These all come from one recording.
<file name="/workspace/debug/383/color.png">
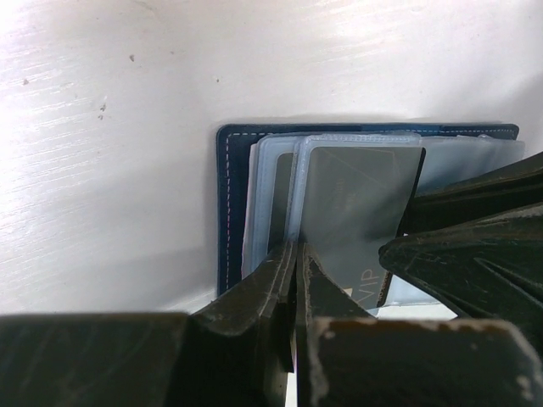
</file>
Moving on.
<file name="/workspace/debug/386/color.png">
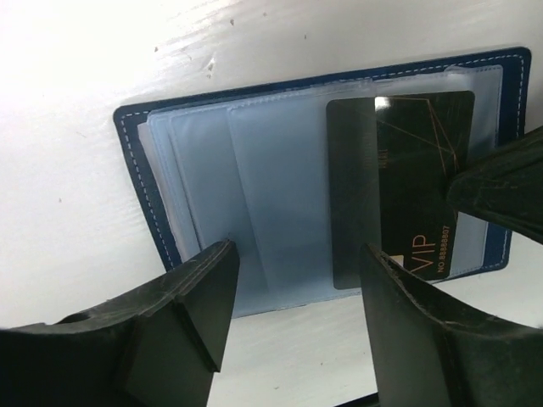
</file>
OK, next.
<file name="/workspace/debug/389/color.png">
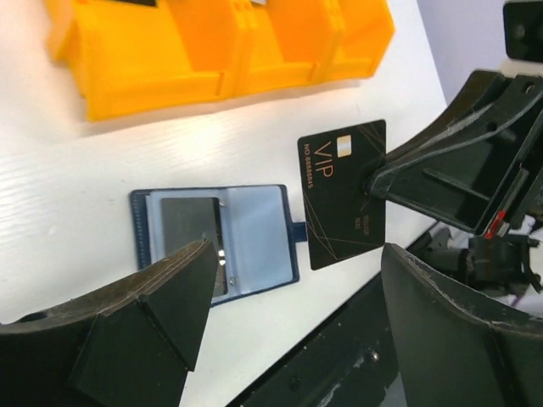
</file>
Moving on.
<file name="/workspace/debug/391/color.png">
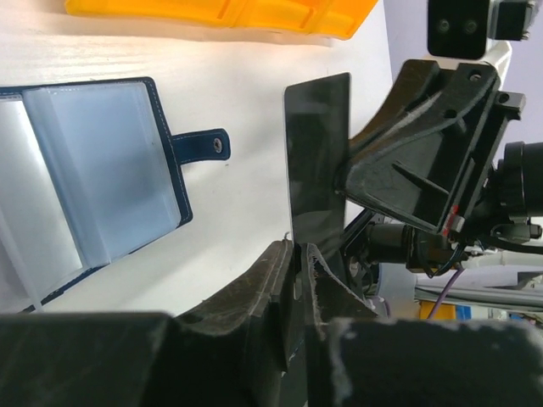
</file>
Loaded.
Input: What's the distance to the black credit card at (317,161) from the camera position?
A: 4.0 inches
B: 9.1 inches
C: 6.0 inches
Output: C
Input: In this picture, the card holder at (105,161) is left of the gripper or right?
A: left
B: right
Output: A
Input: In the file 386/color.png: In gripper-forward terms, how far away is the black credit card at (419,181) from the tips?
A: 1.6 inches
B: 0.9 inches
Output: B
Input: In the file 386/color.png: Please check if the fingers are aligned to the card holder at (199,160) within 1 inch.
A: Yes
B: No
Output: B
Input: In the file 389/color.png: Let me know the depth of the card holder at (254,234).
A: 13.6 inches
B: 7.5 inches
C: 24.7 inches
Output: A
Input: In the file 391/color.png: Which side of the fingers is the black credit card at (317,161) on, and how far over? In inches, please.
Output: right: 0.3 inches
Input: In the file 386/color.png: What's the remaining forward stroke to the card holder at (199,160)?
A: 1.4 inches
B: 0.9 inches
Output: B
